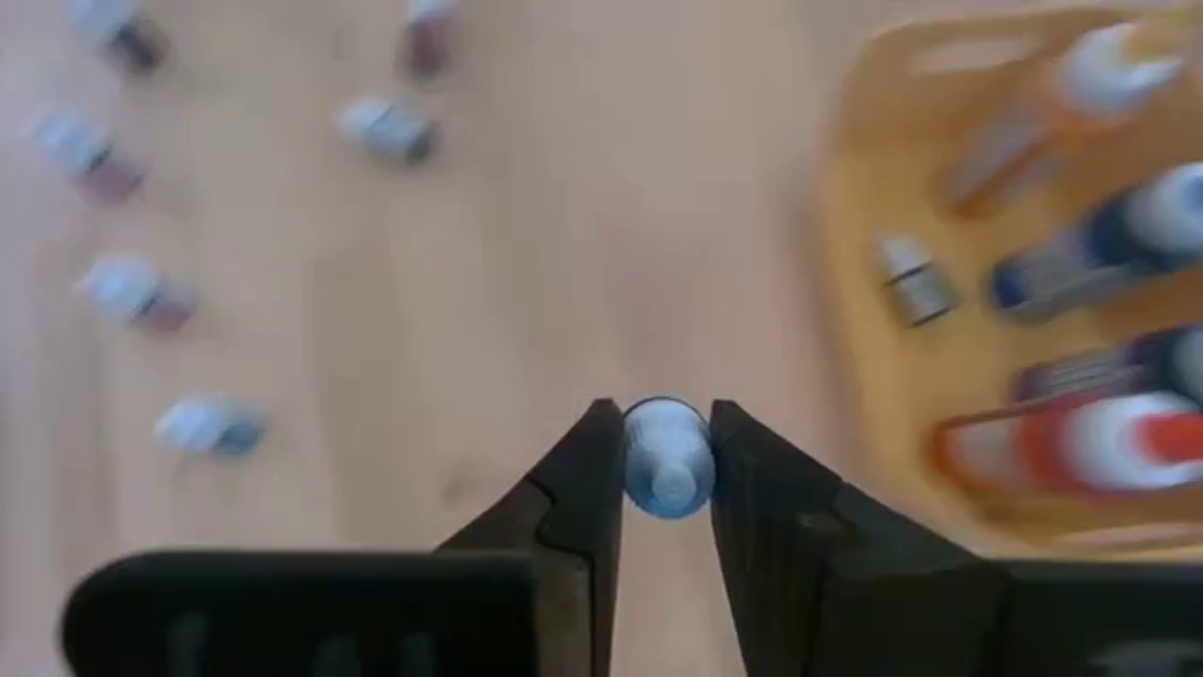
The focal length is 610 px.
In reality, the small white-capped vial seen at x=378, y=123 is 25 mm wide.
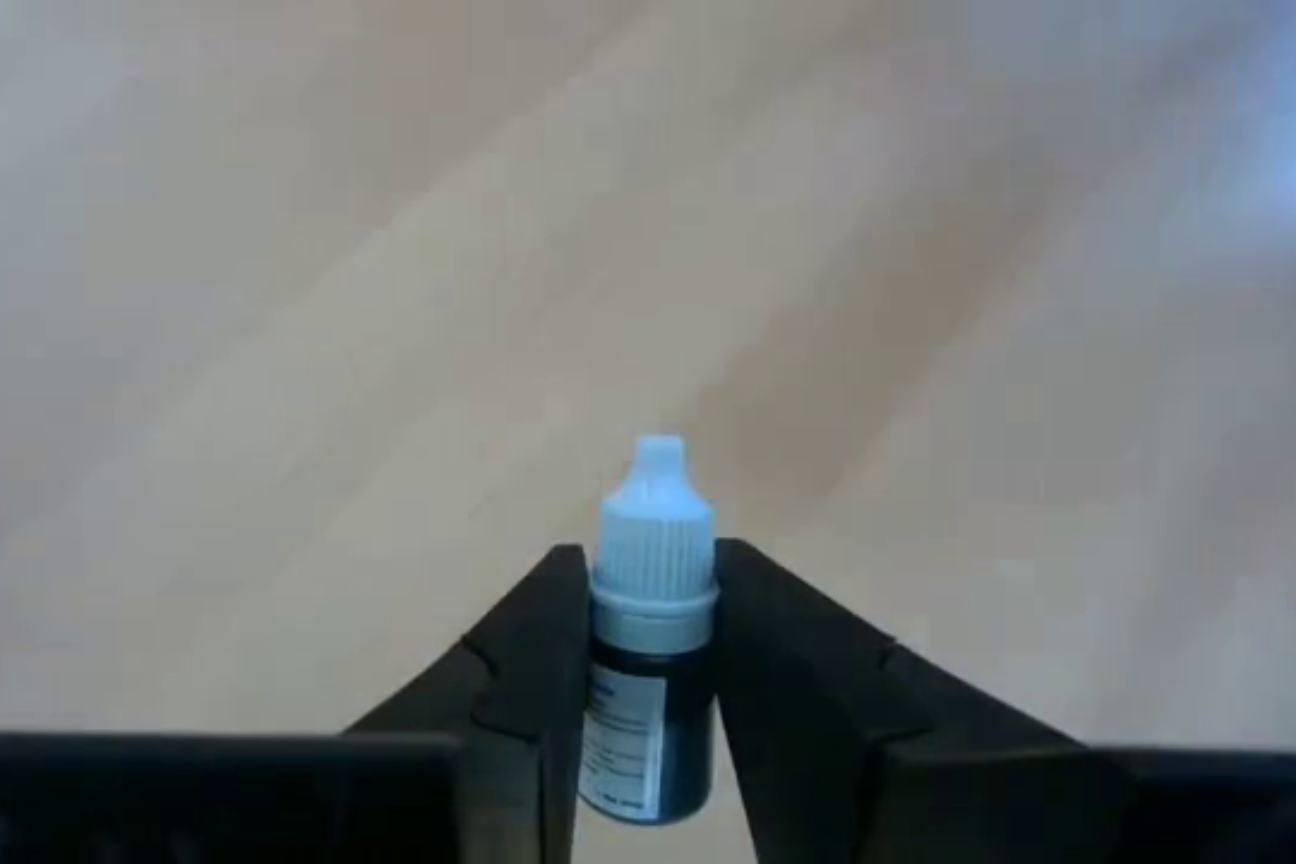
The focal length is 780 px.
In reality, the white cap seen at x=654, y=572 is 14 mm wide.
